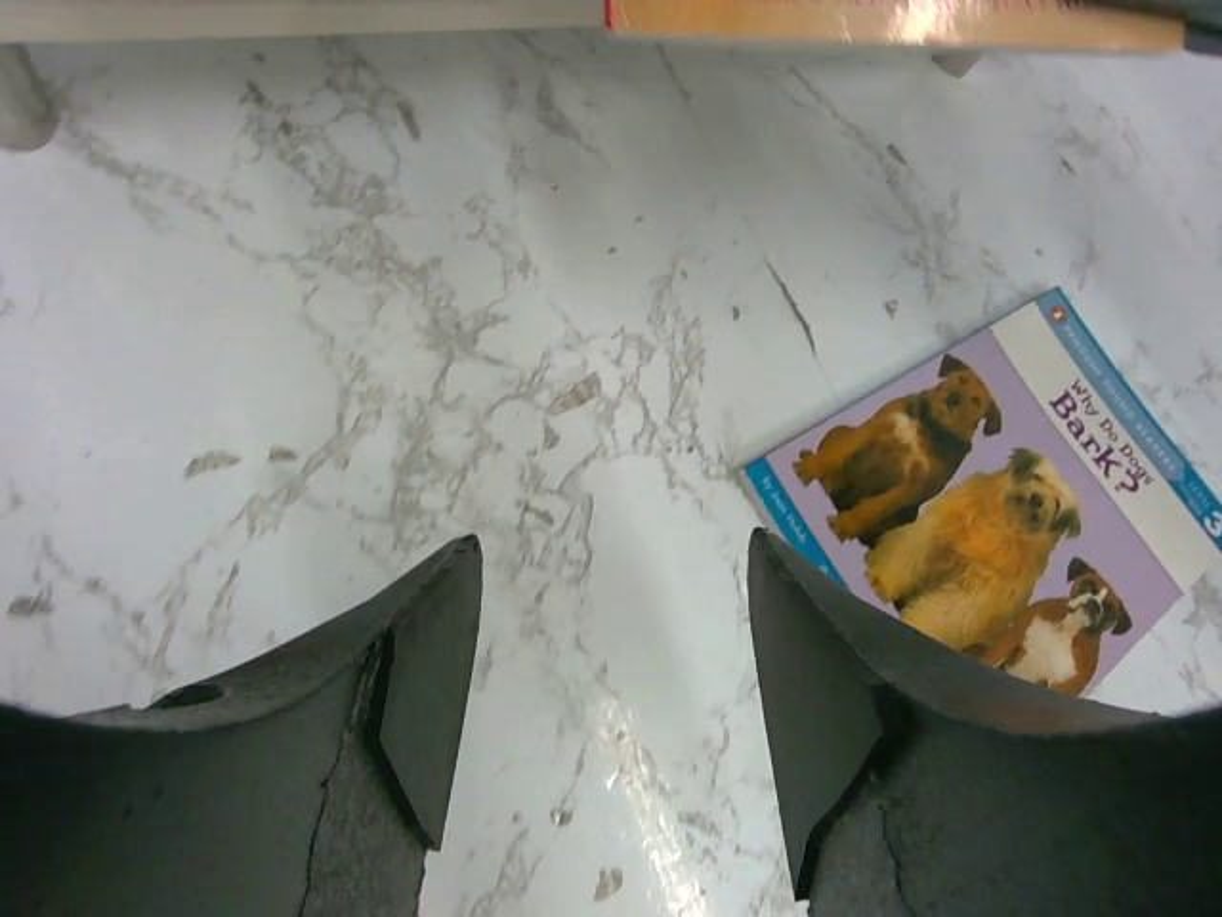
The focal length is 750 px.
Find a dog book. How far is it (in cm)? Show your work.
Position in the image: (999, 497)
Opposite edges: (896, 380), (1112, 667)
Size in pixels = √((1112 - 896)² + (667 - 380)²) = 359 px
True size ≈ 15.2 cm
Depth = focal length · true size / size in pixels = 750 · 15.2 / 359 = 31.8 cm
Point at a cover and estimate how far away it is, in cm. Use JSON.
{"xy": [1159, 33], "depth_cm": 16.7}
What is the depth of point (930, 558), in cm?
30.8
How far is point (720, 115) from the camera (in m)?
0.365
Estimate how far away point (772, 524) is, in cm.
29.3
